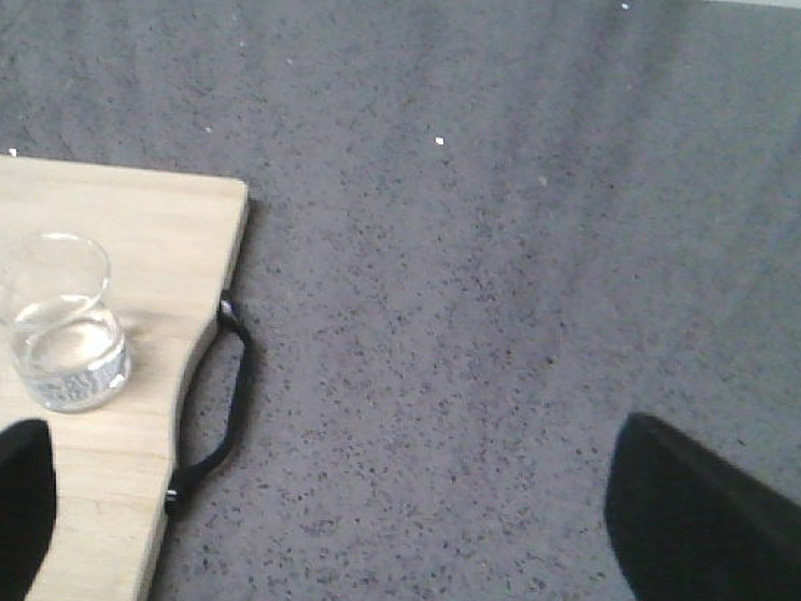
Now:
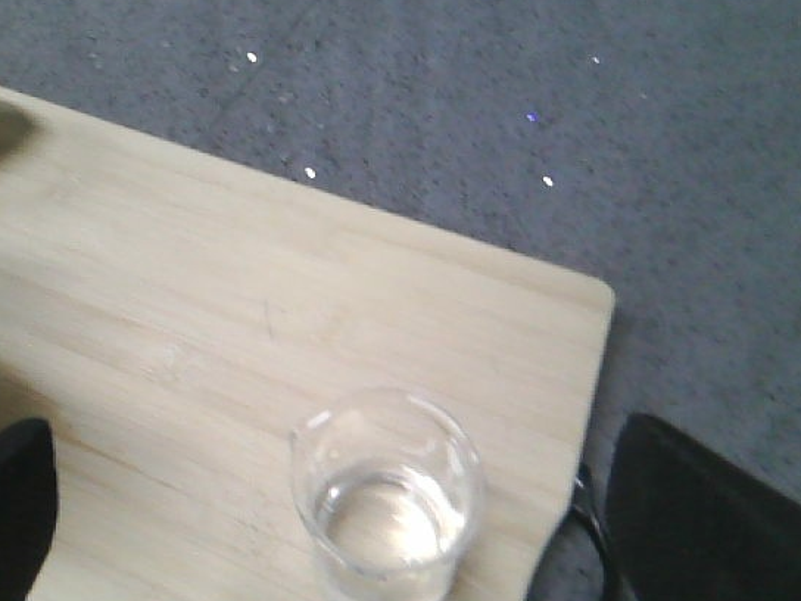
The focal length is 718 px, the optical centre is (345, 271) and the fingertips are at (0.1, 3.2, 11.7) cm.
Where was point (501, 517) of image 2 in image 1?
[169, 329]
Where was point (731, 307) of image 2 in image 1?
[336, 185]
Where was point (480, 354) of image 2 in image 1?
[149, 239]
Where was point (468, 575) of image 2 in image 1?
[146, 366]
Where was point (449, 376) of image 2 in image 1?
[128, 256]
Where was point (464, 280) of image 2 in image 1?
[136, 196]
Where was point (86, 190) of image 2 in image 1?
out of view
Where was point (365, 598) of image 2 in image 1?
[62, 389]
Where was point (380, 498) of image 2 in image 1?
[70, 331]
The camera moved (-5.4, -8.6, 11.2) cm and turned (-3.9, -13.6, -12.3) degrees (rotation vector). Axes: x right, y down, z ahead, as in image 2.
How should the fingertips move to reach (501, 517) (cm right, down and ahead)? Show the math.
In image 1: (169, 329)
Lens distortion: small
With the camera's turn undone = (169, 329) rotated by (3.9, 13.6, 12.3) degrees = (339, 260)
Shift in y = 260 - 517 = -257 px
Pixels from centre = 260 - 271 = -11 px
Depth = (focal length * move down - pixels from centre * move ahead) / shift = (718 * (-8.6) - (-11) * 11.2) / (-257) = (-6174.8 - (-123.2)) / (-257) = -6051.6 / (-257) = 23.5 cm
Right of the camera = (x - centre x) * depth / focal length = (501 - 345) * 23.5 / 718 = 5.1 cm
Down from the camera = (y - centre y) * depth / focal length = (517 - 271) * 23.5 / 718 = 8.1 cm
Offset = (right, down, depth) - fingertips = (5.1, 8.1, 23.5) - (0.1, 3.2, 11.7) = (5.0, 4.9, 11.8) cm
If I closed now, would that point be between the fingertips? no
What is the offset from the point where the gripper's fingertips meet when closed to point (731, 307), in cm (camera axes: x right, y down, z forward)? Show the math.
In image 1: (336, 185)
Lens distortion: small
With the camera's turn undone = (336, 185) rotated by (3.9, 13.6, 12.3) degrees = (534, 151)
Shift in x = 534 - 731 = -197 px
Pixels from centre = 534 - 345 = 189 px
Depth = (focal length * move right - pixels from centre * move ahead) / shift = (718 * (-5.4) - 189 * 11.2) / (-197) = (-3877.2 - 2116.8) / (-197) = -5994 / (-197) = 30.4 cm
Right of the camera: about 16.1 cm
Down from the camera: about 1.5 cm
Offset = (right, down, depth) - fingertips = (16.1, 1.5, 30.4) - (0.1, 3.2, 11.7) = (16.0, -1.7, 18.7) cm
If I closed now, would that point be between the fingertips? no
